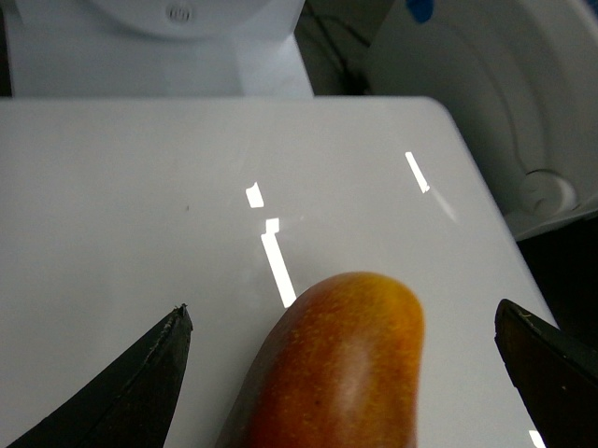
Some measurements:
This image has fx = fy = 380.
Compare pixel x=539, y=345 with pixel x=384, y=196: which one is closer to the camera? pixel x=539, y=345
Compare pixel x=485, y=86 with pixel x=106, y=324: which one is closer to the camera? pixel x=106, y=324
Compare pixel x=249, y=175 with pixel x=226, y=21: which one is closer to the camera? pixel x=249, y=175
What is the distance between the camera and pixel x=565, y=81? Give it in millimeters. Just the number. 219
